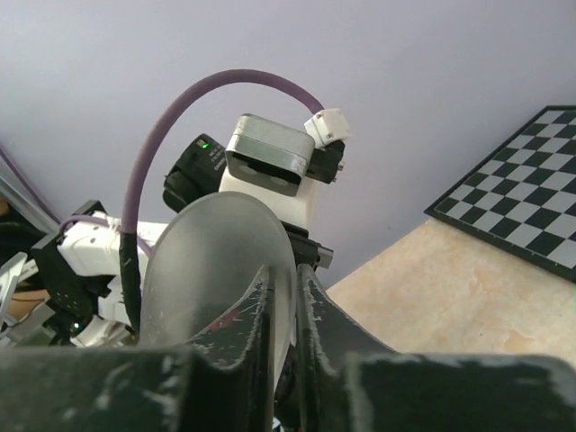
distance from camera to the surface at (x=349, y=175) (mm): 751
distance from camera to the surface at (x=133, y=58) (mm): 647
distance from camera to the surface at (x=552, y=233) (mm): 497
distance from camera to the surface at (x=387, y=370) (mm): 33
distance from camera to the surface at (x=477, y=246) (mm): 600
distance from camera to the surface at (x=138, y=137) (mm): 695
